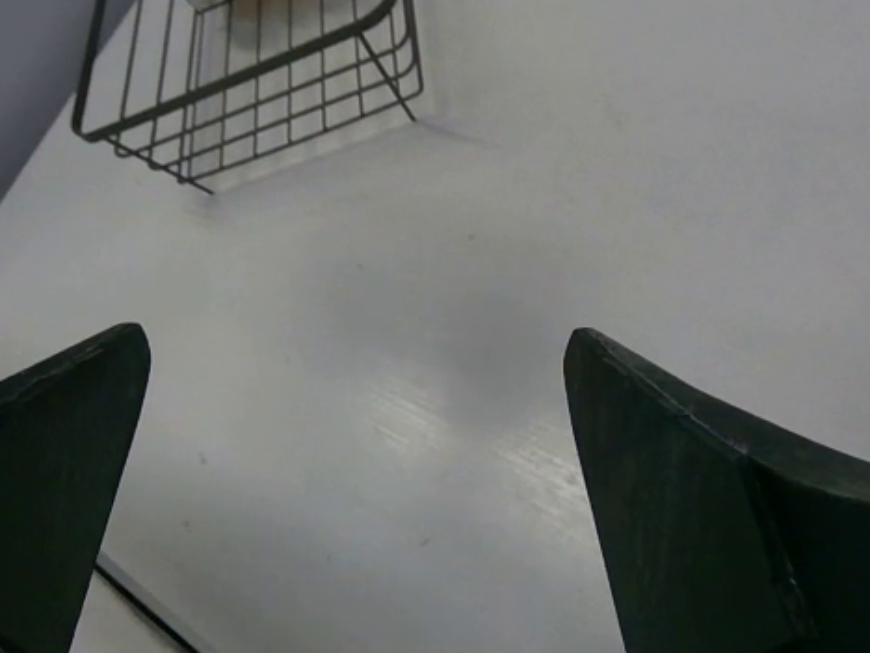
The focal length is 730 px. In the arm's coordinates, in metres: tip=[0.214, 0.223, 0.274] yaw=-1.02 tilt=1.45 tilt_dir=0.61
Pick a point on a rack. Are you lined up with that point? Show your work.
Rack: pixel (212, 90)
Going straight down, the gripper lands at: (626, 552)
Offset right in the image ≈ -0.189 m
Offset up in the image ≈ 0.278 m
Image right, in the arm's axes = (cos(yaw), sin(yaw)) = (cos(-1.02), sin(-1.02)) = (0.523, -0.852)
Image up, in the arm's axes = (-sin(yaw), cos(yaw)) = (0.852, 0.523)
Move = offset right · image right + offset up · image up = -0.189 · (0.523, -0.852) + 0.278 · (0.852, 0.523) = (0.138, 0.306) m
Target = tip + move = (0.214, 0.223) + (0.138, 0.306) = (0.352, 0.529) m
Distance to move = √(0.138² + 0.306²) = 0.336 m
Lined up (within 0.02 m)? 0.336 ≥ 0.02, so no
